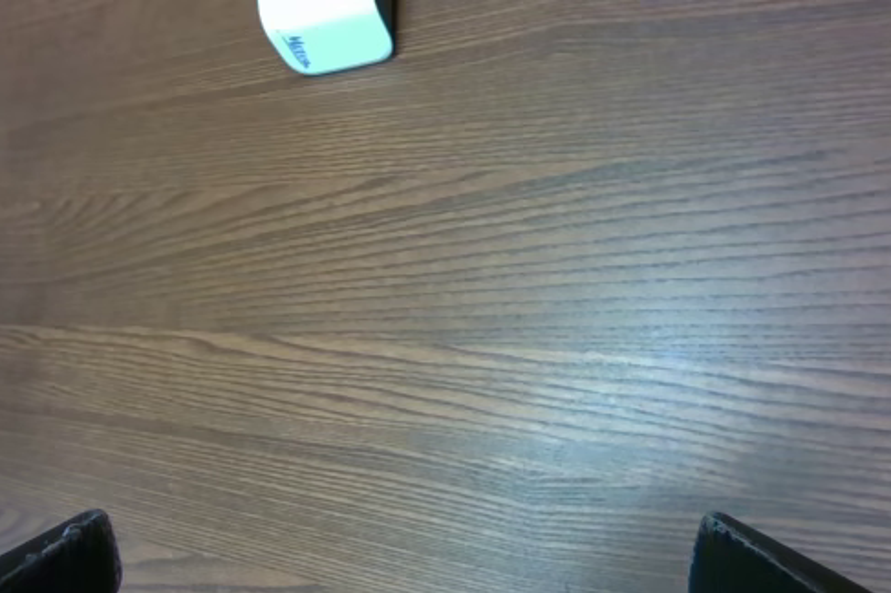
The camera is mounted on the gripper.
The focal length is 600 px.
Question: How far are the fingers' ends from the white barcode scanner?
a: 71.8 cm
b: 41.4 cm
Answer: b

